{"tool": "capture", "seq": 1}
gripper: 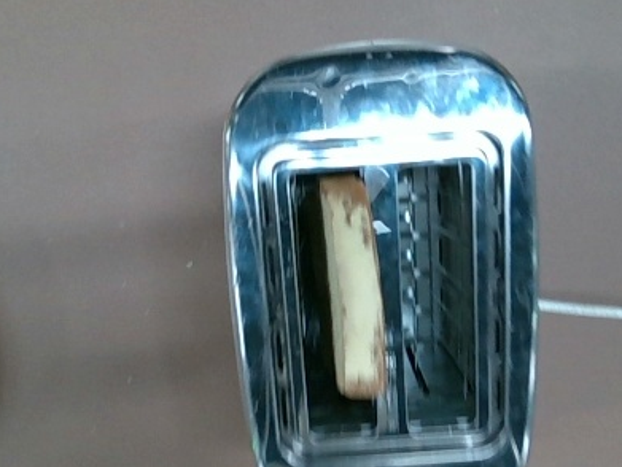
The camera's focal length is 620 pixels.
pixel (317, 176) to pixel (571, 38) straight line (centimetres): 26.9
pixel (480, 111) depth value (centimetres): 29.0
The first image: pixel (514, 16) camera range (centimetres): 45.8
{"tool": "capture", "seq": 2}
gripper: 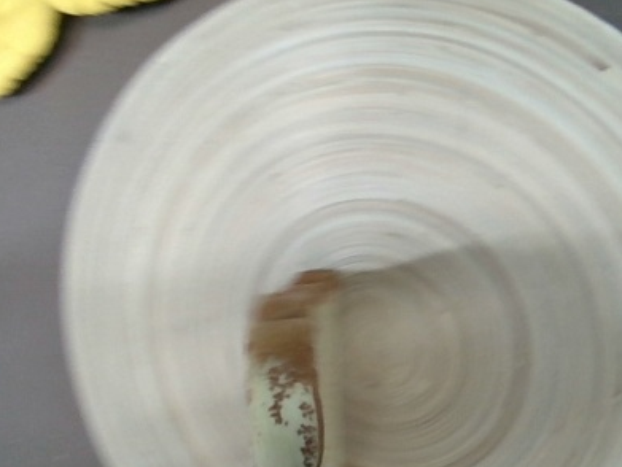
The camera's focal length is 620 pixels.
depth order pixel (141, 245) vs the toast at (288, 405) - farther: pixel (141, 245)
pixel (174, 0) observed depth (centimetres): 30.5
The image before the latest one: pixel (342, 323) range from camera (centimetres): 27.1
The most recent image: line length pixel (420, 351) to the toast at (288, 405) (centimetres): 14.2
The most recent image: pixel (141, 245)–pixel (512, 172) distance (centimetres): 17.2
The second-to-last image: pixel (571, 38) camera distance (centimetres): 45.8
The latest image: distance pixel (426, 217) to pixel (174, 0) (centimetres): 16.2
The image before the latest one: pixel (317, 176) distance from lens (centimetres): 30.6
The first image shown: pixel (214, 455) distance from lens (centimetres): 50.9
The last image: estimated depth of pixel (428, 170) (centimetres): 24.6
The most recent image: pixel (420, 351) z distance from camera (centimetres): 26.9
